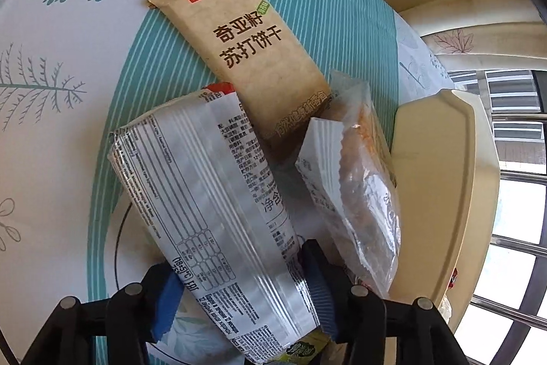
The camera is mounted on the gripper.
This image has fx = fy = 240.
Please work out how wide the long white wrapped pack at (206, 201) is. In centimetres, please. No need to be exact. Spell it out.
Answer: Six centimetres
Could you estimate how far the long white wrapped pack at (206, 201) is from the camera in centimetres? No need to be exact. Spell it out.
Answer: Nine centimetres
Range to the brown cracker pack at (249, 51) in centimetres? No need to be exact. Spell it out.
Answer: Twelve centimetres
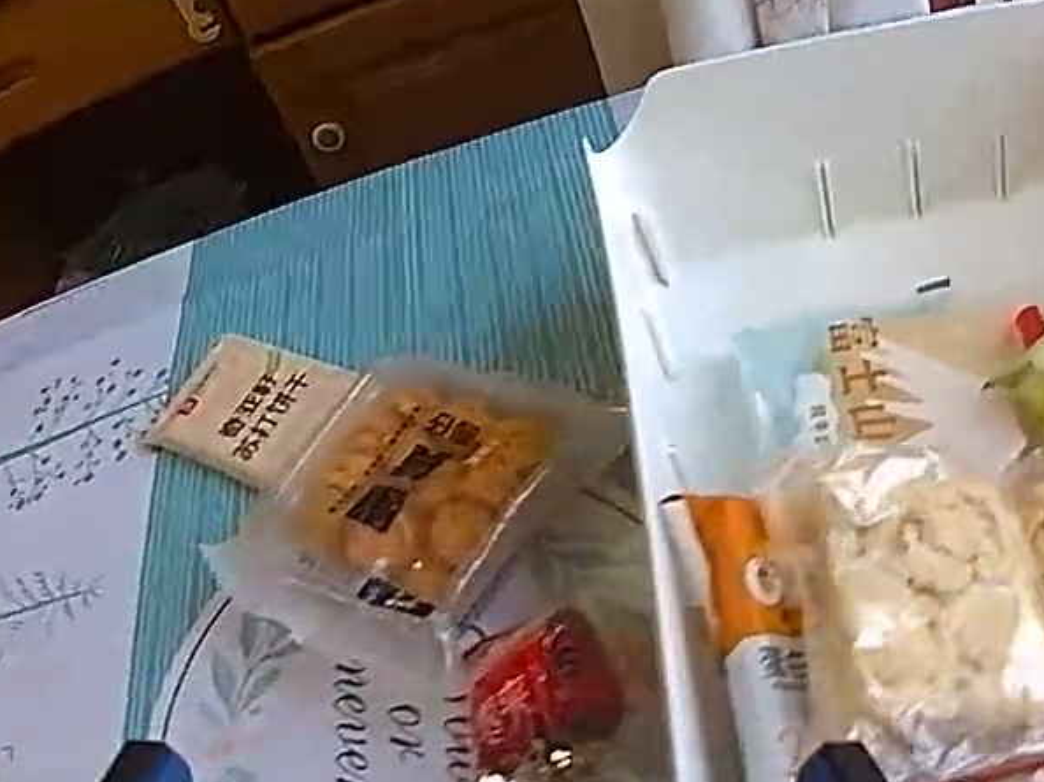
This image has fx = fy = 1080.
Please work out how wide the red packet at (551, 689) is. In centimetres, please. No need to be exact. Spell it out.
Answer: Five centimetres
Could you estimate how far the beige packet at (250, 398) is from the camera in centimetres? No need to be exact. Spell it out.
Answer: Forty-four centimetres
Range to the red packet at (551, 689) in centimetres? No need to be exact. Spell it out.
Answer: Thirty centimetres
